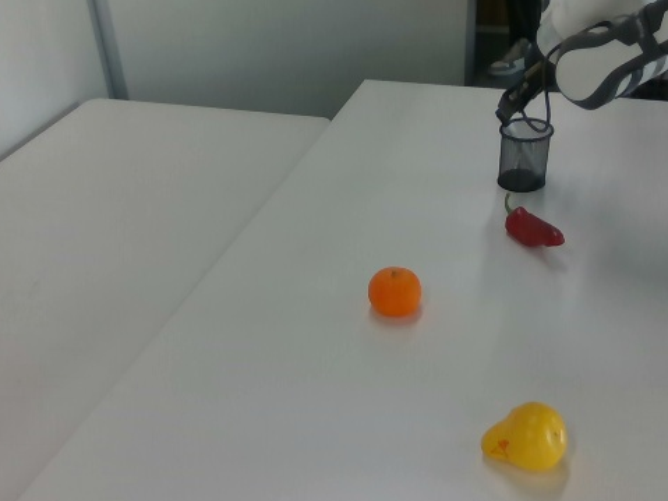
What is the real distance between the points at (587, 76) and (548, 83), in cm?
20.8
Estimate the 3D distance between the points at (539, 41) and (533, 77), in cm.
6.3
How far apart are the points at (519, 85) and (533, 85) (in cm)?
2.2
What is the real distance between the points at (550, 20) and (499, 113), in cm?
21.1
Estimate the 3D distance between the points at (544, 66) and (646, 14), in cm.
26.8
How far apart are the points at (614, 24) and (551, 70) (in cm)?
15.8
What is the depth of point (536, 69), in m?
1.30
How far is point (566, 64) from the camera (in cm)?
112.2
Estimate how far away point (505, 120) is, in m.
1.43
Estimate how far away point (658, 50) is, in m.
1.03
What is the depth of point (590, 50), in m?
1.09
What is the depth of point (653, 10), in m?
1.01
